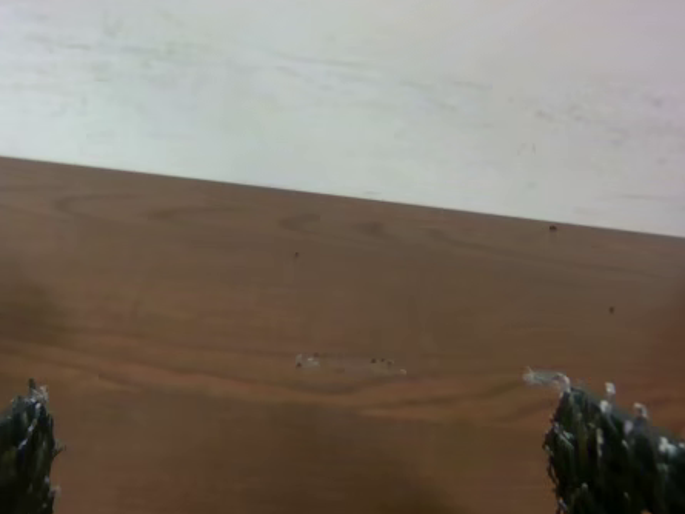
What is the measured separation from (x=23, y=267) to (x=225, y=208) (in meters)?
0.212

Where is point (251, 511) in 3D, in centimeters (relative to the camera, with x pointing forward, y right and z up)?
(25.0, -4.6, -13.0)

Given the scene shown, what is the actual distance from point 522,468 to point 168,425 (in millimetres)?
213

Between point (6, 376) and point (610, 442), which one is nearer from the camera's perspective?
point (610, 442)

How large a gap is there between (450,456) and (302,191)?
37.7 centimetres

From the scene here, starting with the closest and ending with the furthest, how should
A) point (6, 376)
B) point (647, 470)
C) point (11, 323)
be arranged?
point (647, 470) < point (6, 376) < point (11, 323)

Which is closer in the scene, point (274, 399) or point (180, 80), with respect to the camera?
point (274, 399)

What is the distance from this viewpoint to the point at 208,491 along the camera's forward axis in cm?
25.4

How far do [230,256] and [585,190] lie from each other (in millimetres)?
447

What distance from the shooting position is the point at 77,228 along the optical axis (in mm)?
448

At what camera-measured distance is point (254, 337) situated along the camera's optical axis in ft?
1.198

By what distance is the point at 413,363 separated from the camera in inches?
14.73

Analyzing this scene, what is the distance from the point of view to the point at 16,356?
0.304m

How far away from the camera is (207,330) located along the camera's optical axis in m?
0.362

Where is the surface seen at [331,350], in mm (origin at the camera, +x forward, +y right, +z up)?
(370, -9, -69)

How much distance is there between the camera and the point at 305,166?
0.591m

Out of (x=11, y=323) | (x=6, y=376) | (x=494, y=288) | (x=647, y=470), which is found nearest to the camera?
(x=647, y=470)

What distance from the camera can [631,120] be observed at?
23.71 inches

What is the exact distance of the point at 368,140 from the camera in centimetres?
58.3

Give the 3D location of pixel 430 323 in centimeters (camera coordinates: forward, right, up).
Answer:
(42.3, 7.1, -5.5)

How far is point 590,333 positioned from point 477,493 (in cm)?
22.7

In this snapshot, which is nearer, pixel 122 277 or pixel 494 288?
pixel 122 277

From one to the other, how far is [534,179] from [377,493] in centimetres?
46.7
